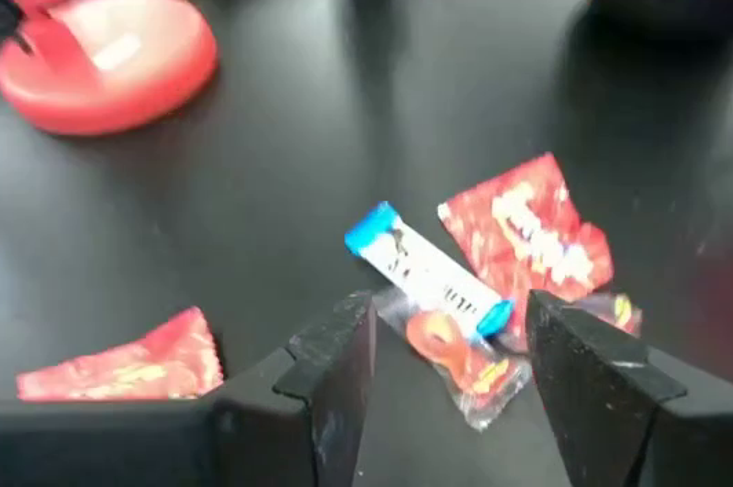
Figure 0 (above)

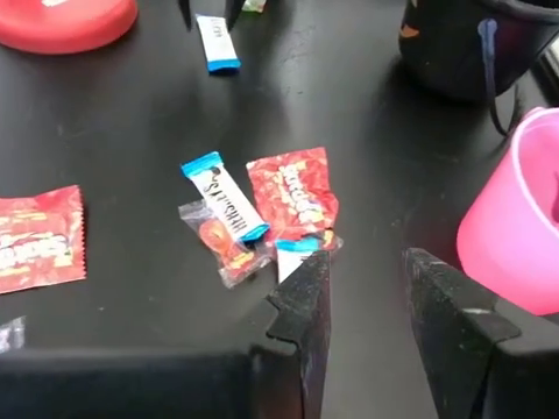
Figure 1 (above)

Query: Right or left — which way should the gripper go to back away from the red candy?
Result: right
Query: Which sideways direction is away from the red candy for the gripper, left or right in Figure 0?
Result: left
